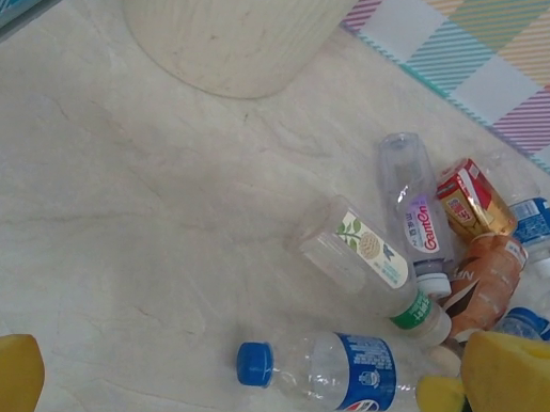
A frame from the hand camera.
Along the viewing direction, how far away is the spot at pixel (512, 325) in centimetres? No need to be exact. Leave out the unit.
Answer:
43
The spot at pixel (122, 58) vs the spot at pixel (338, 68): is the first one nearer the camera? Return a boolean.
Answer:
true
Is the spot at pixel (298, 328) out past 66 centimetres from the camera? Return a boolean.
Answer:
false
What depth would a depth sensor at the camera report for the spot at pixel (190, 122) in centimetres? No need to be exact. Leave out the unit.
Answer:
41
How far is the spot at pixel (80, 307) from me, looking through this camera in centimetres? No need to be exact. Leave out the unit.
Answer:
29
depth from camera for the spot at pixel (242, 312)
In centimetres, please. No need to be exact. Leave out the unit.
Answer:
35
